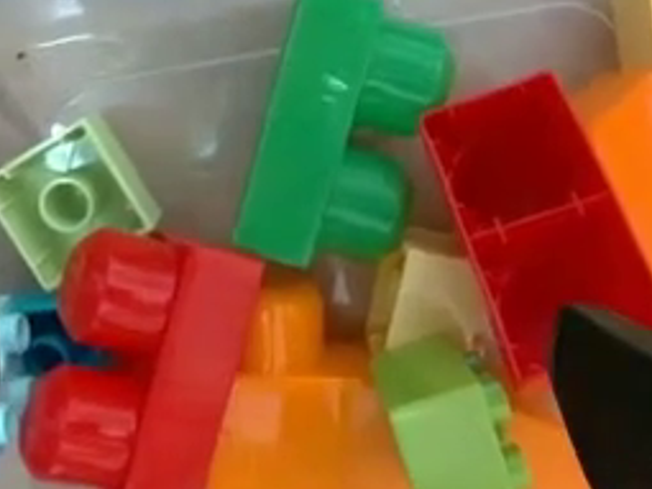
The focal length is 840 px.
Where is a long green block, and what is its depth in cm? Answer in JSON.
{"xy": [364, 72], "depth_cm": 18.6}
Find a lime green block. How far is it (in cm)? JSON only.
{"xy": [62, 193], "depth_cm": 20.9}
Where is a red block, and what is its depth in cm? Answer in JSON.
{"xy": [121, 426], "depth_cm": 18.8}
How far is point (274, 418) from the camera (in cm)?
19.7
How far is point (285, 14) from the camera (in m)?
0.217
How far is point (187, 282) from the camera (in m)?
0.190
